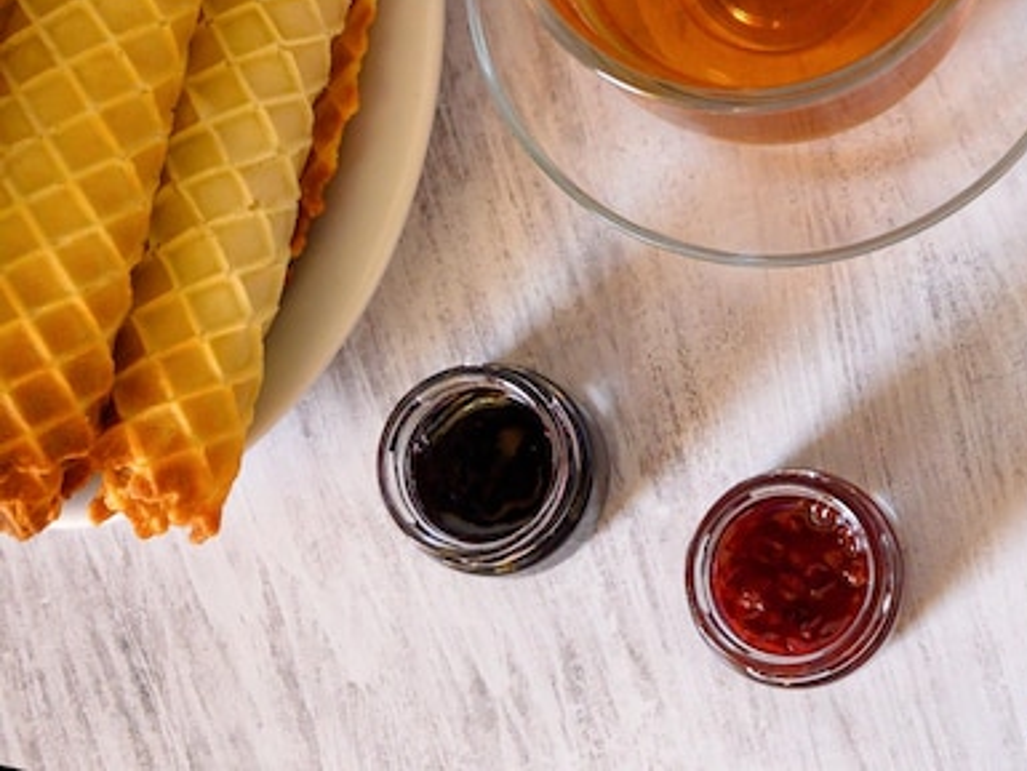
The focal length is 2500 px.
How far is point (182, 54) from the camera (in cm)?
49.2
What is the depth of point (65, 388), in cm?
48.3
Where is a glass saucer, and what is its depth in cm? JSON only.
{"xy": [828, 169], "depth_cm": 52.5}
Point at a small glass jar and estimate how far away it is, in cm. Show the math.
Pixel: (492, 470)
Opposite edges: (382, 433), (601, 505)
Size in the image = √((601 − 382)² + (505 − 433)²) = 231 px
Physical size ≈ 5.0 cm
Depth = focal length × physical size ÷ size in the image = 2500 × 5.0 ÷ 231 = 54.1 cm
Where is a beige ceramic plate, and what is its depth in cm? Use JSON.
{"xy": [364, 161], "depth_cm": 52.9}
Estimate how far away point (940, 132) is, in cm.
51.9
